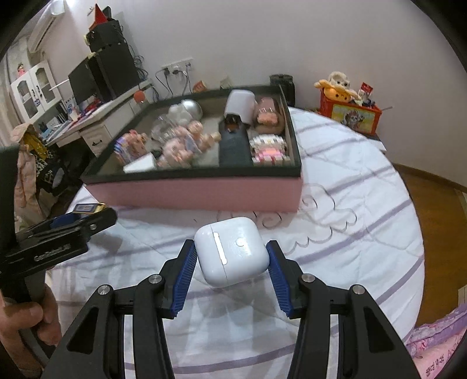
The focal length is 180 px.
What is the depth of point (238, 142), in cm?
23.5
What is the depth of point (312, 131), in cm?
25.2
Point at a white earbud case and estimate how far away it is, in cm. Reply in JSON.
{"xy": [232, 255], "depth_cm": 9.9}
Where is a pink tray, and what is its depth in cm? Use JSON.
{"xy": [198, 193], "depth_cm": 17.2}
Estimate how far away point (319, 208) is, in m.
0.17
